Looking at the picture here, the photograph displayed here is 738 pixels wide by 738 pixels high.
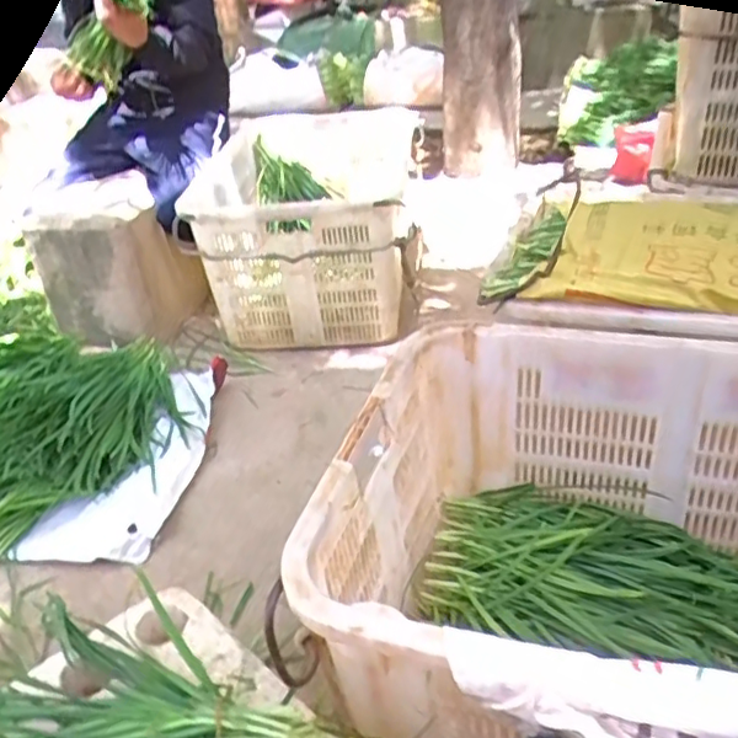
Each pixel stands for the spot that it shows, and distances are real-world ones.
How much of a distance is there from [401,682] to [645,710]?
20.7 cm

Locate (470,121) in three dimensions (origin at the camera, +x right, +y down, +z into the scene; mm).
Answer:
(296, -724, 2058)

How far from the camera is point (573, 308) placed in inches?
35.80

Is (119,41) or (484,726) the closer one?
(484,726)

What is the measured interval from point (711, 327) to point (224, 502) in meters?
0.787

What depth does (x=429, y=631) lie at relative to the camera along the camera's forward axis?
20.88 inches

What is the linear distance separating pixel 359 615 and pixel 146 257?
1.111 metres

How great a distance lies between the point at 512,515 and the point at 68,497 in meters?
0.718

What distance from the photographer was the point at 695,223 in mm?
1028

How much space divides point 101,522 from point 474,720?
738 mm

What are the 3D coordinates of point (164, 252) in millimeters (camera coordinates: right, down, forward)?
(-451, -256, 1550)

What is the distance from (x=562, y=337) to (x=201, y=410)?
761mm

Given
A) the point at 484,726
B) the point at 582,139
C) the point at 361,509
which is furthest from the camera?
the point at 582,139

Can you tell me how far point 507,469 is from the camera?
38.66 inches

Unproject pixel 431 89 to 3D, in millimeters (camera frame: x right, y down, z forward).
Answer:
(237, -1066, 2682)

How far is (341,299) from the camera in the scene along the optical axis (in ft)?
4.822

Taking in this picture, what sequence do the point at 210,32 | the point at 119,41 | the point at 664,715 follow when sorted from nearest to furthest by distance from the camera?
1. the point at 664,715
2. the point at 119,41
3. the point at 210,32

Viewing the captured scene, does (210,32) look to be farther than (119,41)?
Yes

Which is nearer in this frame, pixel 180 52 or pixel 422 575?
pixel 422 575

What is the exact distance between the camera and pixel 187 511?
117.6 cm

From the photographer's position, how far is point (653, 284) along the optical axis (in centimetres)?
88.7

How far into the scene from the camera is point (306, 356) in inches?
59.99

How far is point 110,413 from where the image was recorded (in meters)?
1.283
